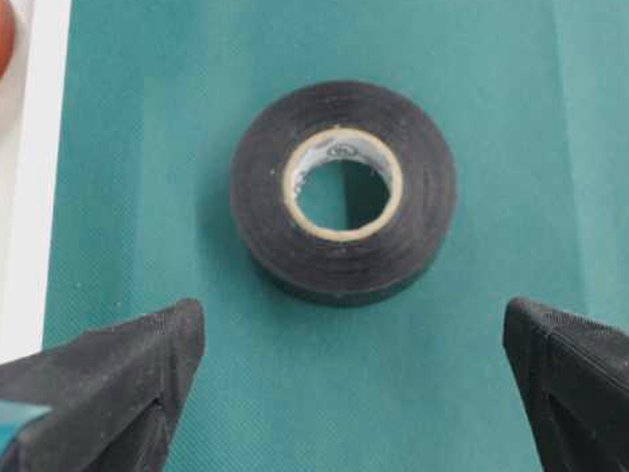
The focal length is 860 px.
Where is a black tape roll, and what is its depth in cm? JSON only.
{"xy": [335, 120], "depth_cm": 26.7}
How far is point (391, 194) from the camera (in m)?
0.261
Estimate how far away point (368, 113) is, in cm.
26.7
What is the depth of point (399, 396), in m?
0.263
